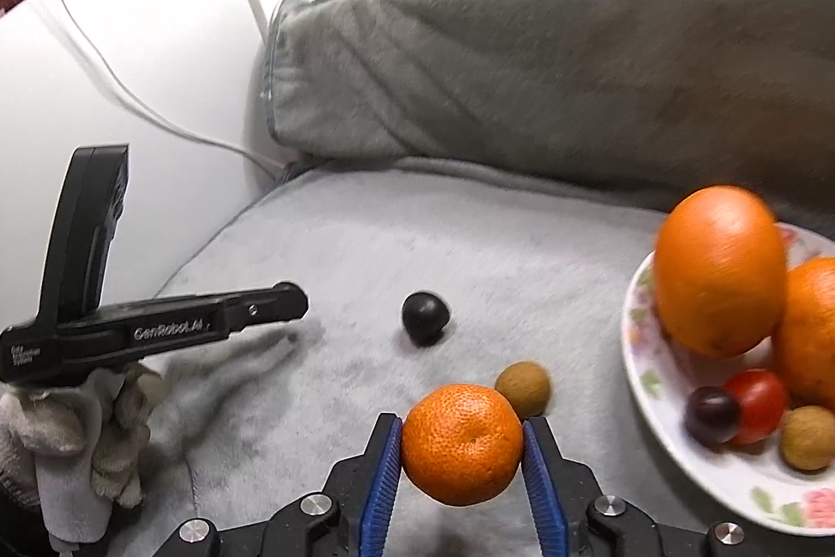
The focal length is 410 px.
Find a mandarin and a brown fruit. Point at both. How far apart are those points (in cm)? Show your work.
Mandarin: at (462, 453), depth ≈ 10.7 cm
Brown fruit: at (523, 387), depth ≈ 17.4 cm
Difference in the image plane ≈ 2.8 cm
Depth difference = 17.4 - 10.7 = 6.7 cm
Distance = √(difference in the image plane² + depth difference²) = √(2.8² + 6.7²) = 7.3 cm
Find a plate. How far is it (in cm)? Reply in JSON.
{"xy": [782, 513], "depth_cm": 9.8}
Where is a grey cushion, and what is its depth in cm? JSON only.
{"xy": [389, 249], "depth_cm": 30.2}
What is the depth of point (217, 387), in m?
0.240
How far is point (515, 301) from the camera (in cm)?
23.6
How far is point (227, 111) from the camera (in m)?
0.377
